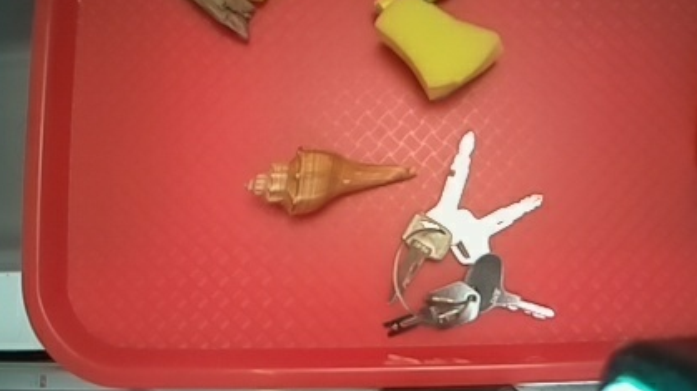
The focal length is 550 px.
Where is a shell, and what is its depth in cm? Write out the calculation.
Location: (321, 182)
Opposite edges: (319, 150), (337, 199)
Apparent span = sqrt((337 - 319)**2 + (199 - 150)**2) = 52 px
Actual span ~ 2.5 cm
Distance from the camera = focal length * actual span / apparent span = 550 * 2.5 / 52 = 26.4 cm
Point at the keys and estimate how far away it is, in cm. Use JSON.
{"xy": [456, 245], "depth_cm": 28.9}
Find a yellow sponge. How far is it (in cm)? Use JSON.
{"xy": [439, 50], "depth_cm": 27.0}
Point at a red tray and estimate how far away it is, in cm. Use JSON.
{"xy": [80, 75], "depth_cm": 29.6}
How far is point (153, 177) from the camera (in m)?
0.292
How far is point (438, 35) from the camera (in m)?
0.270
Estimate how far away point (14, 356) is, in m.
0.284
